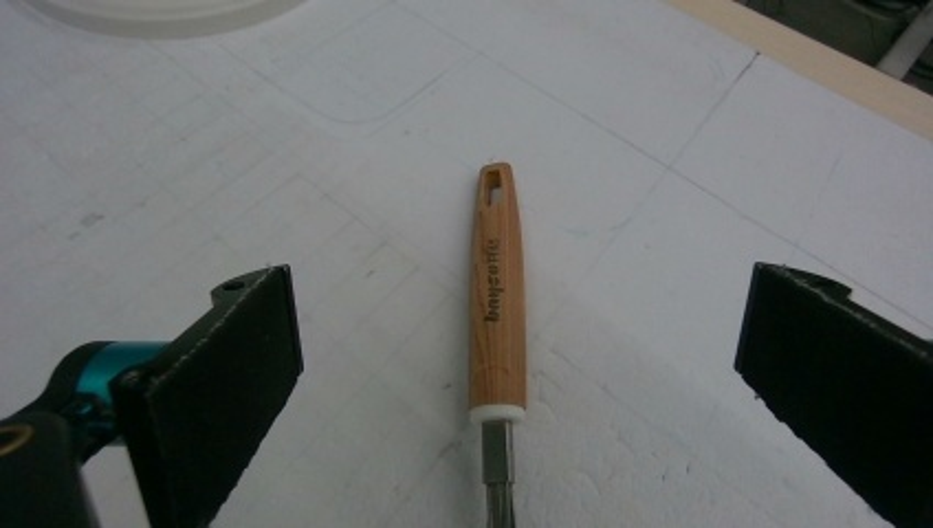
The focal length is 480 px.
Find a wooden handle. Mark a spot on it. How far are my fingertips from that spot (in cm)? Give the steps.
Where the fingertips would meet: at (503, 291), depth ~ 11.2 cm
Wooden handle: at (496, 280), depth ~ 19.1 cm
Forward = object depth - fingertip depth = 19.1 - 11.2 = 7.9 cm
Right of the fingertips ~ 0.3 cm
Down from the fingertips ~ 0.0 cm
Straight-line distance = sqrt(forward**2 + right**2 + down**2) = sqrt(7.9**2 + 0.3**2 + 0.0**2) = 7.9 cm
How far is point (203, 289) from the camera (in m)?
0.20
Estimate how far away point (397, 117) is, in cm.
25.2
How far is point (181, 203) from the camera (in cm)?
21.7
